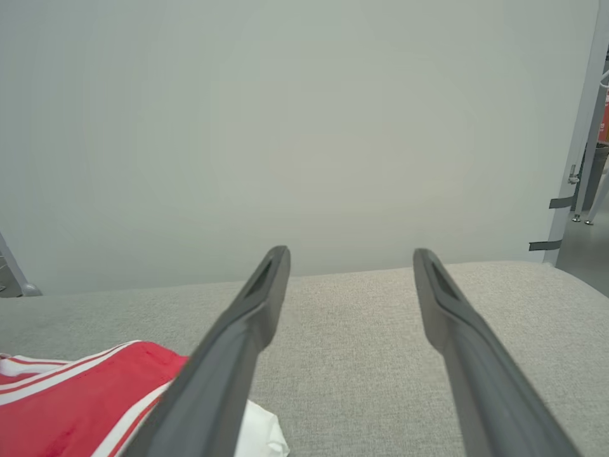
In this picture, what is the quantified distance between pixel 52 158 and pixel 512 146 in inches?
33.66

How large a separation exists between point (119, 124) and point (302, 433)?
0.591 m

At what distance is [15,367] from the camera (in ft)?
1.042

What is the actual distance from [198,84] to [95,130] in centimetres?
22.0

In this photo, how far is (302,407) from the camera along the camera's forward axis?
248 millimetres

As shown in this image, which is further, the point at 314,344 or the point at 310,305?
the point at 310,305

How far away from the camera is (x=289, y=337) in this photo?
0.324 metres

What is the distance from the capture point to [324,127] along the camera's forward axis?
537 mm

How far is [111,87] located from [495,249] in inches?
30.37

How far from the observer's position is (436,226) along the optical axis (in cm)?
58.8

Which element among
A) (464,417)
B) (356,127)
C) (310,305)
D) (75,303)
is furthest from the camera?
(356,127)

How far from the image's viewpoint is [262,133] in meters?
0.557

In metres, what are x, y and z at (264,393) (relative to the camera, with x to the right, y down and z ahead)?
(-0.033, 0.139, 0.265)

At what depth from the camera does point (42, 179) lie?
0.658 metres

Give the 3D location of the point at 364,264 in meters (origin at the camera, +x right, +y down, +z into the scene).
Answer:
(0.125, 0.077, 0.642)

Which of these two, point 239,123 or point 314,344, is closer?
point 314,344

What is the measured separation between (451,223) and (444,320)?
566mm

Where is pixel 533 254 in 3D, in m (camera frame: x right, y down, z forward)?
(0.473, 0.054, 0.590)

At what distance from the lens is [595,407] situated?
8.21 inches

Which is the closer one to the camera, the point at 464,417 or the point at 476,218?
the point at 464,417

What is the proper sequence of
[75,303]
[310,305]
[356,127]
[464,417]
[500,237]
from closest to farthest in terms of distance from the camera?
[464,417] → [310,305] → [75,303] → [356,127] → [500,237]

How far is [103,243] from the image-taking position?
2.311 feet

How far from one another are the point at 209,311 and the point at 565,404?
362 mm
